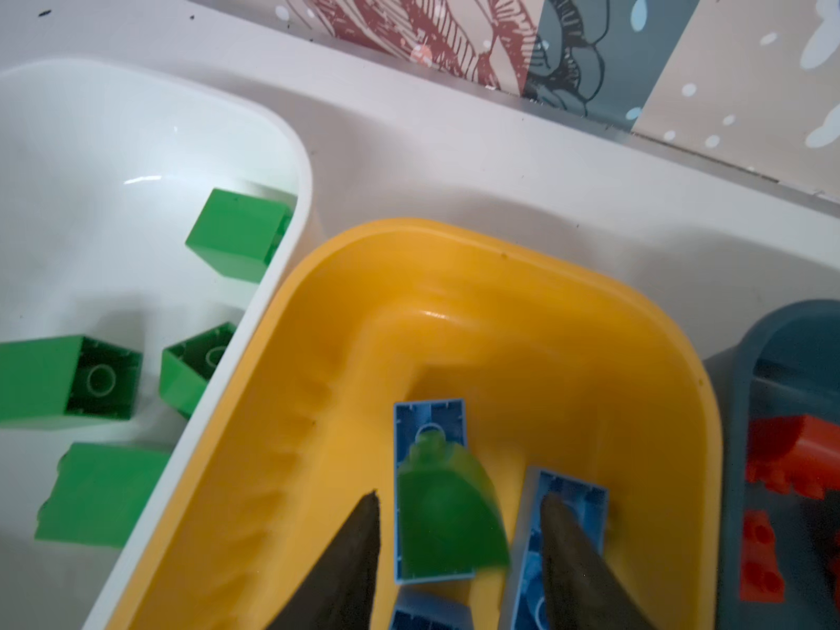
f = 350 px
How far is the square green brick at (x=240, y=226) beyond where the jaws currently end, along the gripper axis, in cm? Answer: Roughly 10.9 cm.
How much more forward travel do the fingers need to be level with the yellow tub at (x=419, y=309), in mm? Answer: Roughly 106 mm.
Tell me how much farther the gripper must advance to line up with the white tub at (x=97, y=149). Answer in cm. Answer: Roughly 14.5 cm.
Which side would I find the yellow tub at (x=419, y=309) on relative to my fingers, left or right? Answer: Left.
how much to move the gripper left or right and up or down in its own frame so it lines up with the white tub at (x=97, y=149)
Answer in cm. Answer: Left: 19.3 cm, up: 7.4 cm.
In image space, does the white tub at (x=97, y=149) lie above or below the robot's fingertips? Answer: Above.
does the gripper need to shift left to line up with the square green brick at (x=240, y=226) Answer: Yep.
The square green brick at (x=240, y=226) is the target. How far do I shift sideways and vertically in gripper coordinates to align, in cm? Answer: Left: 10.5 cm, up: 4.4 cm.
